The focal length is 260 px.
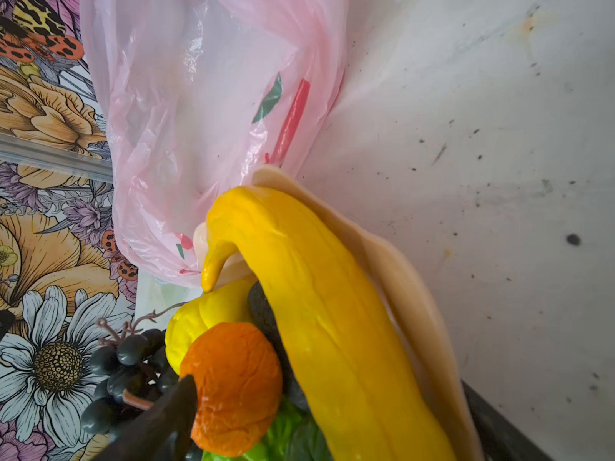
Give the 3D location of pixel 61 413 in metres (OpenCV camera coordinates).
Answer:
(-0.552, 0.385, 0.587)

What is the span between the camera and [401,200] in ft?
0.494

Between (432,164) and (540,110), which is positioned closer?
(540,110)

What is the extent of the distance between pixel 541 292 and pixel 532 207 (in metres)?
0.033

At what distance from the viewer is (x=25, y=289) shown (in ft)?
1.944

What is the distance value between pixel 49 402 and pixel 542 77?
3.013 feet

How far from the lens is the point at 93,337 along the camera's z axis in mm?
649

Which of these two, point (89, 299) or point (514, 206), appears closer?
point (514, 206)

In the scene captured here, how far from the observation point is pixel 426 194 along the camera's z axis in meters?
0.139

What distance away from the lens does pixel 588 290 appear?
0.090 metres

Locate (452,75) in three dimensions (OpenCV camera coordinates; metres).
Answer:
(0.077, -0.076, 0.137)

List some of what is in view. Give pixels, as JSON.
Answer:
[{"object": "banana", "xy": [328, 319]}]

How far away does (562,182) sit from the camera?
0.099m

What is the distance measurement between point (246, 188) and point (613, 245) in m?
0.134

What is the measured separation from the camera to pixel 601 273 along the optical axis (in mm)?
88

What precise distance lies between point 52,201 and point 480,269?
876 mm

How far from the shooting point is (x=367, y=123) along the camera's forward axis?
0.175 meters

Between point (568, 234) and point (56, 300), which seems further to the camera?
point (56, 300)
